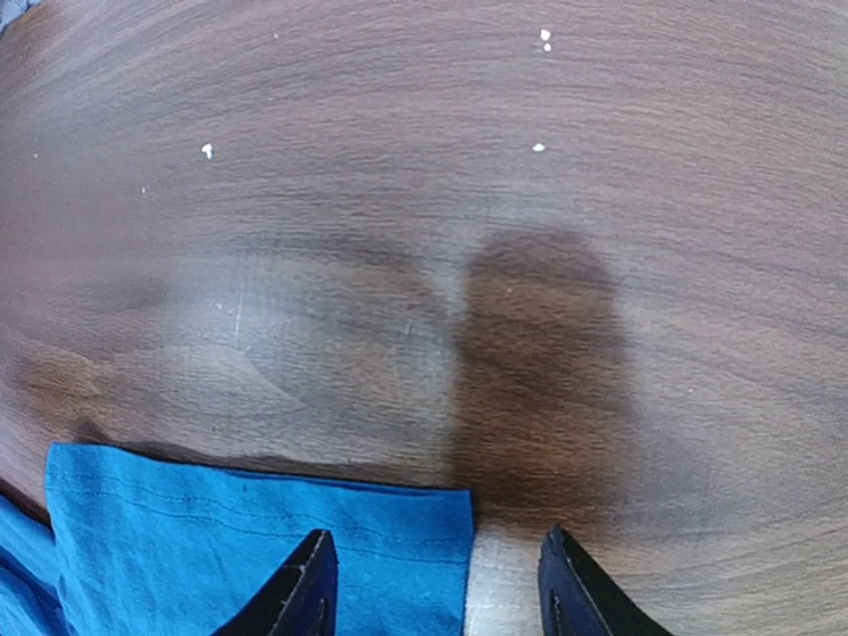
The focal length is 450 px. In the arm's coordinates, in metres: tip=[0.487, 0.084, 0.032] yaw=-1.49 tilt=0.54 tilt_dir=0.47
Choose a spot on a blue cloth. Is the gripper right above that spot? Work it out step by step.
Blue cloth: pixel (166, 546)
Going straight down, the gripper lands at: (451, 529)
Offset right in the image ≈ -0.099 m
Offset up in the image ≈ -0.022 m
Image right, in the arm's axes = (cos(yaw), sin(yaw)) = (cos(-1.49), sin(-1.49)) = (0.081, -0.997)
Image up, in the arm's axes = (-sin(yaw), cos(yaw)) = (0.997, 0.081)
Move = offset right × image right + offset up × image up = -0.099 × (0.081, -0.997) + (-0.022) × (0.997, 0.081) = (-0.030, 0.097) m
Goal = tip + move = (0.487, 0.084) + (-0.030, 0.097) = (0.457, 0.181) m
Length of the move = √((-0.030)² + 0.097²) = 0.102 m
Lined up (within 0.02 m)? 0.102 ≥ 0.02, so no
